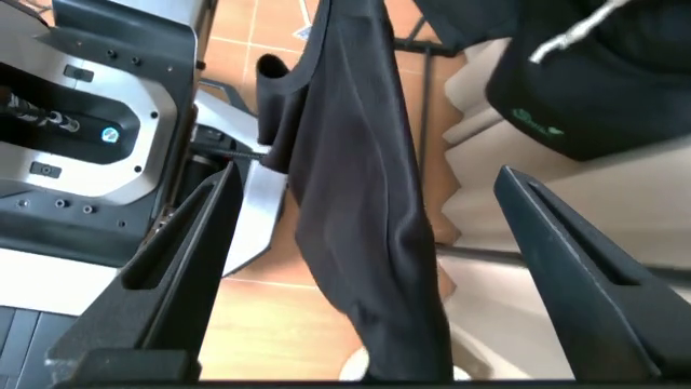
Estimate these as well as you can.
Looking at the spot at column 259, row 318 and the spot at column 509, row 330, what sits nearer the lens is the spot at column 509, row 330.
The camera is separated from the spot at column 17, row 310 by 30 cm.
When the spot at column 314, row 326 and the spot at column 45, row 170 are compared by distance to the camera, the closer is the spot at column 45, row 170.
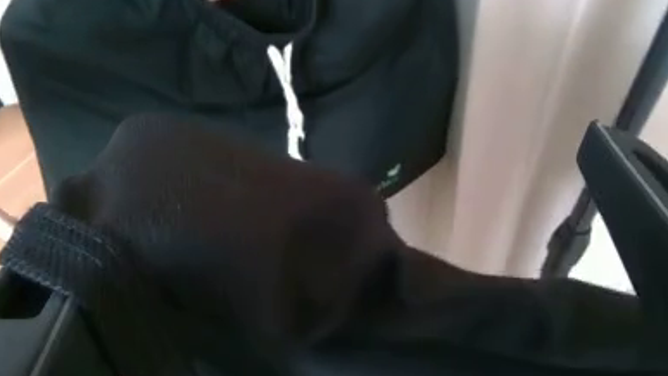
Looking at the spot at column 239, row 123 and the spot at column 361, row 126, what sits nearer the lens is the spot at column 239, row 123.
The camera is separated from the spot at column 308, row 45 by 57 cm.
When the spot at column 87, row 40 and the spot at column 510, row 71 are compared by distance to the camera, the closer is the spot at column 87, row 40.
